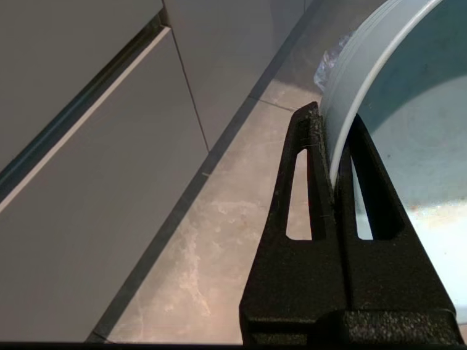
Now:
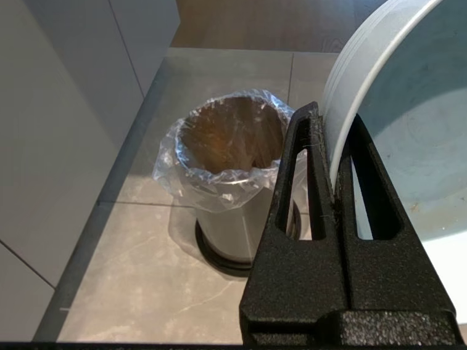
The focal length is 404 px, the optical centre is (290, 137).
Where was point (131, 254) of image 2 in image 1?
[265, 147]
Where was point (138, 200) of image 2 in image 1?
[278, 103]
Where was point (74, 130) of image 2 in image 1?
[254, 21]
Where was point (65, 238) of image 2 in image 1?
[224, 113]
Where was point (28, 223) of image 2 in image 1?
[208, 89]
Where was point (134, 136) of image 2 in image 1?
[284, 47]
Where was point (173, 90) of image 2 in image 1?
[325, 13]
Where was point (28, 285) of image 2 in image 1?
[196, 141]
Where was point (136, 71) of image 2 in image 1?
out of view
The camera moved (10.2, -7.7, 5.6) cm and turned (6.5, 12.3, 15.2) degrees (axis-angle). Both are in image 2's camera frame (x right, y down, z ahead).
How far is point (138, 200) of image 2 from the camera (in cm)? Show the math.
Match in image 1: (278, 103)
Lens distortion: small
Without the rotation = (278, 103) rotated by (-6.5, -12.3, -15.2) degrees = (188, 164)
Parallax in x = 188 - 138 = 50 px
Pixels from centre = 188 - 290 = -102 px
Depth = (focal length * move right - pixels from centre * move ahead) / parallax = (404 * 10.2 - (-102) * 5.6) / 50 = (4120.8 - (-571.2)) / 50 = 4692 / 50 = 93.8 cm
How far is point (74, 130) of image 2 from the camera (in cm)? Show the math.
Match in image 1: (254, 21)
Lens distortion: small
Without the rotation = (254, 21) rotated by (-6.5, -12.3, -15.2) degrees = (142, 90)
Parallax in x = 142 - 74 = 68 px
Pixels from centre = 142 - 290 = -148 px
Depth = (focal length * move right - pixels from centre * move ahead) / parallax = (404 * 10.2 - (-148) * 5.6) / 68 = (4120.8 - (-828.8)) / 68 = 4949.6 / 68 = 72.8 cm
